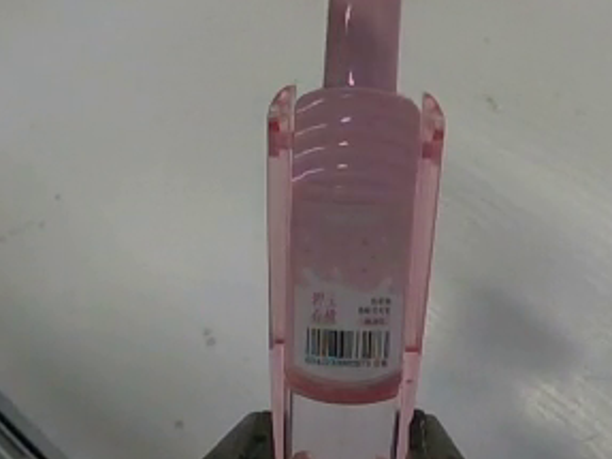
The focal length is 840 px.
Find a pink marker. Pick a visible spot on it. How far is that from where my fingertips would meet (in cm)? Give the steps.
Where the fingertips would meet: at (340, 437), depth ≈ 14.9 cm
Pink marker: at (357, 152), depth ≈ 12.5 cm
Ahead = object depth − fingertip depth = 12.5 − 14.9 = -2.4 cm
Right of the fingertips ≈ 0.3 cm
Down from the fingertips ≈ -4.5 cm
Distance = √(ahead² + right² + down²) = √((-2.4)² + 0.3² + (-4.5)²) = 5.1 cm
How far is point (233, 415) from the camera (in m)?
0.358
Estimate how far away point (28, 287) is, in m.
0.407
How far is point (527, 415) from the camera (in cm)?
32.3
